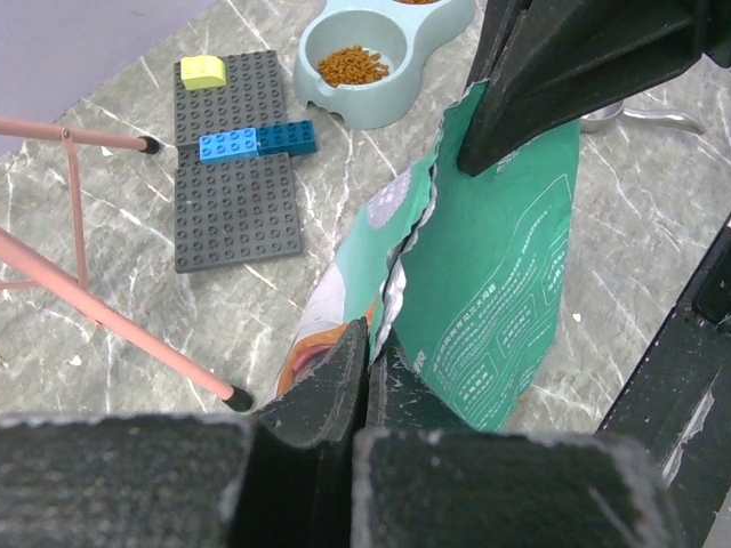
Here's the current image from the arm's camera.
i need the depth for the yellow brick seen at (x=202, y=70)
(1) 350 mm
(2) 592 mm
2
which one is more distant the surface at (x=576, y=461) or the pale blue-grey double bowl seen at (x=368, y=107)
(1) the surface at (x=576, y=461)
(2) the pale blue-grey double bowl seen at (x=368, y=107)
2
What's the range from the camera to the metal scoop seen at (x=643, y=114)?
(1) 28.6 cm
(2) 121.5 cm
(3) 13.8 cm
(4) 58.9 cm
4
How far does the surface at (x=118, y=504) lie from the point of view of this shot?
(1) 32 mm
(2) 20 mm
1
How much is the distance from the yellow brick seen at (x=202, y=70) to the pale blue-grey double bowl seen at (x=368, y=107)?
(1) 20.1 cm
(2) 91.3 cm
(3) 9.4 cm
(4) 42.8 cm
1
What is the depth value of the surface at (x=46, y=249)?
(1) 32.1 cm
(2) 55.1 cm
2
